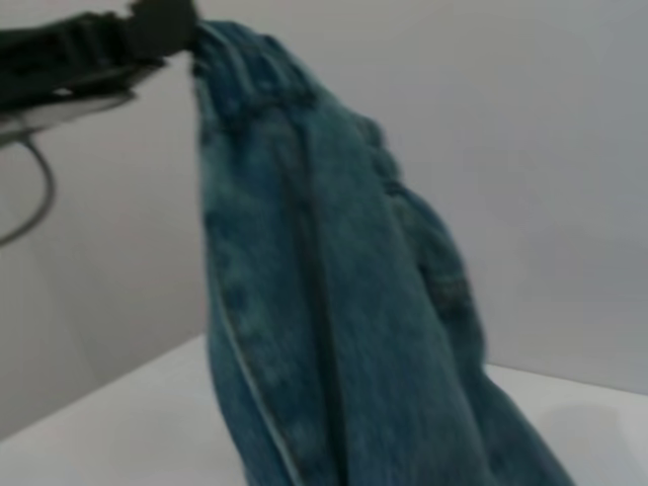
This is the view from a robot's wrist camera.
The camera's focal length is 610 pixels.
What depth does the camera see the spot at [119, 421] at?
0.572 m
Find the distance between the spot at [478, 248] and the camera.
0.434 m
Does the spot at [519, 350] fall at a range of less than 0.7 m from the camera? Answer yes or no.
yes
Which lies at a shorter distance from the camera: the spot at [65, 167] or the spot at [542, 76]?
the spot at [542, 76]
Which is farther from the spot the photo was taken from, the spot at [168, 150] or the spot at [596, 31]?
the spot at [168, 150]
The spot at [596, 31] and the spot at [119, 421]: distance?
0.499 m
Next, the distance between the spot at [478, 248] and the spot at [519, 350].
0.082 m
Using depth, how far is the spot at [168, 150] from the spot at [542, 76]?
0.434 m
